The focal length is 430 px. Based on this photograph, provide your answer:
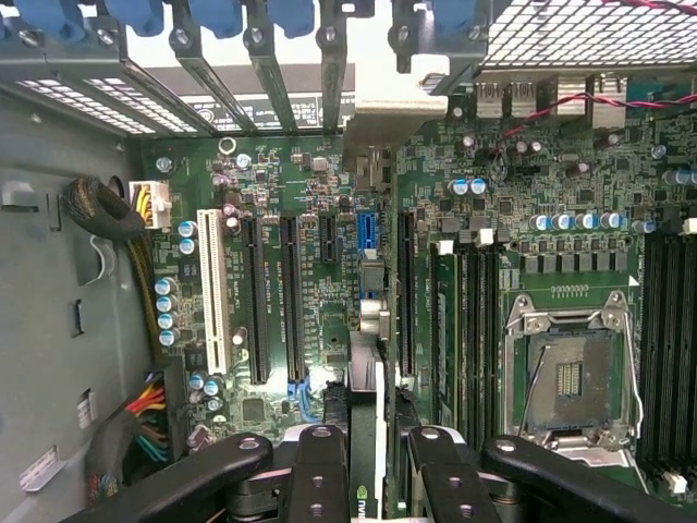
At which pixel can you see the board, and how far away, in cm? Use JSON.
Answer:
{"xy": [317, 295], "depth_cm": 23.6}

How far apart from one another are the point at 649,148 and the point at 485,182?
96 millimetres

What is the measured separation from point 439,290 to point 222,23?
0.163 metres

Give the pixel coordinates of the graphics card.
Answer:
(365, 437)

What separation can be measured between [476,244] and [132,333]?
185mm

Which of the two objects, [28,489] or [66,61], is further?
[28,489]

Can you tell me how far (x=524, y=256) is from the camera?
238 mm

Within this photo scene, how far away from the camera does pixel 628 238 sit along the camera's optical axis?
0.241 metres

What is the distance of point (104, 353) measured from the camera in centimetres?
19.3

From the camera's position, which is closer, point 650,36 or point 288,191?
point 650,36

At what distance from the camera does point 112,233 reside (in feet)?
0.566

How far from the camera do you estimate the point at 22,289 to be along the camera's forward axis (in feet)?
0.473

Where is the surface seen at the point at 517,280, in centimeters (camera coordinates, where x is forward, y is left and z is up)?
(24.0, -9.6, -0.8)

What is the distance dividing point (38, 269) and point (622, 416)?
0.304 metres

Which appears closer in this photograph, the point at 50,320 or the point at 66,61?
the point at 66,61

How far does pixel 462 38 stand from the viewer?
121 millimetres

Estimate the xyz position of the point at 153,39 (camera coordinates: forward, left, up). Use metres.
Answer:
(0.118, 0.054, 0.063)

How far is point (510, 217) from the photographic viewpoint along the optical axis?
23.7 cm

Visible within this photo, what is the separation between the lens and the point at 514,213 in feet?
0.776
